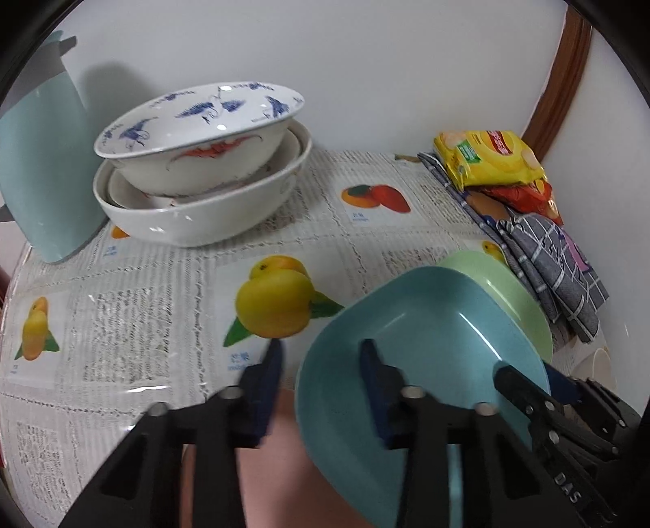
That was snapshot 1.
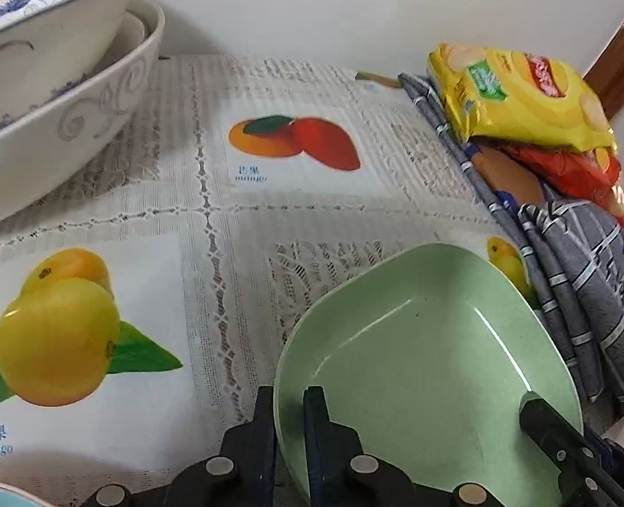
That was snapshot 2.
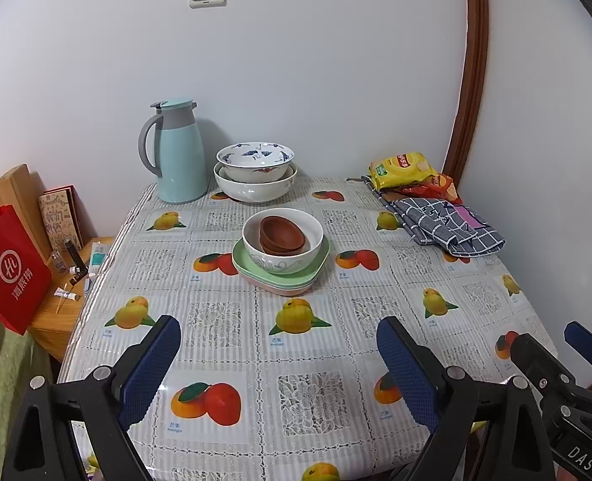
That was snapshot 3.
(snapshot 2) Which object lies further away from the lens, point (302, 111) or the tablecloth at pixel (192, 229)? point (302, 111)
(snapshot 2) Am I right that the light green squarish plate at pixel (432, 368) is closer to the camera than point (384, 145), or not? yes
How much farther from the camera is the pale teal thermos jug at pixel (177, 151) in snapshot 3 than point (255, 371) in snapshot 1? 40.6 centimetres
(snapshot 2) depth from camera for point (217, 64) approx. 24.3 centimetres
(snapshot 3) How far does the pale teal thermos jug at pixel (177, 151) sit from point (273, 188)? approx. 22.7 centimetres
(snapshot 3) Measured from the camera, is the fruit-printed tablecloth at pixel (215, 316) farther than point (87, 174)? no
